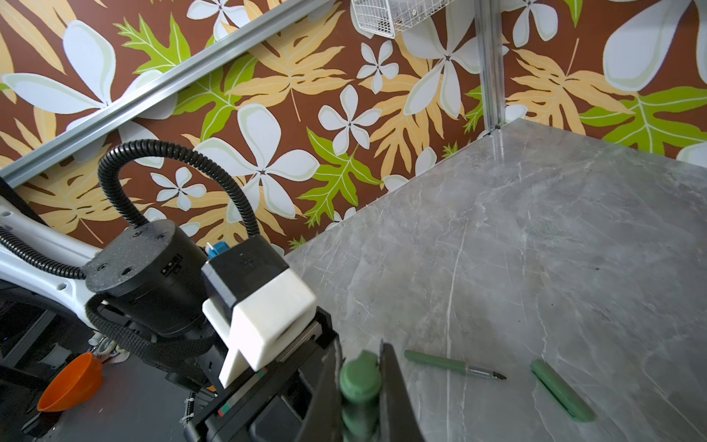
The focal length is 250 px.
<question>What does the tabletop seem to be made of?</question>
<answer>Polished marble or similar stone</answer>
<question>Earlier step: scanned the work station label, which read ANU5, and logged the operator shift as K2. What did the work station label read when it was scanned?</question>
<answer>ANU5</answer>
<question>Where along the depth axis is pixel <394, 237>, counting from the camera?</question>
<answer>52.4cm.</answer>
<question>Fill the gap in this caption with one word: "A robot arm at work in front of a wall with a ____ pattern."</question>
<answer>Floral</answer>
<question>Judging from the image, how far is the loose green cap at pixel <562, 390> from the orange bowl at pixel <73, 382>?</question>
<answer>93.1cm.</answer>
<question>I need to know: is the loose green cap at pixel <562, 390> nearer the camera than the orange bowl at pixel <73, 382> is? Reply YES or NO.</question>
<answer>YES.</answer>
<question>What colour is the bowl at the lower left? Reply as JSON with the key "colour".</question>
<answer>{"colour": "orange"}</answer>
